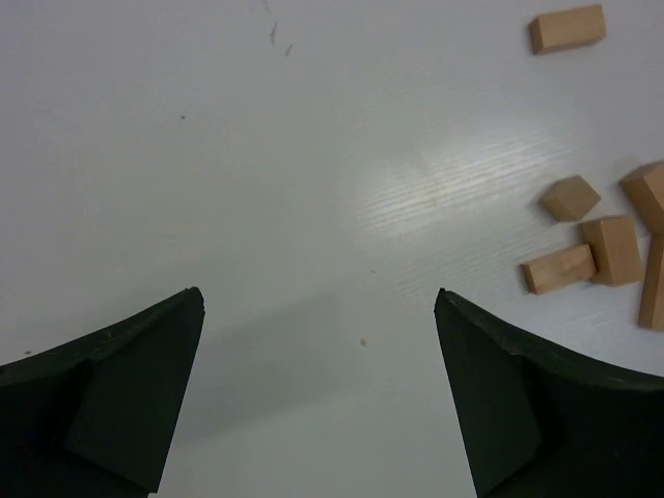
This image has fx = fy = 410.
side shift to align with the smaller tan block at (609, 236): Right 208 mm
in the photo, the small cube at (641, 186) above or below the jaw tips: Above
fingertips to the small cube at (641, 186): 292 mm
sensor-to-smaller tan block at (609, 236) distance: 295 mm
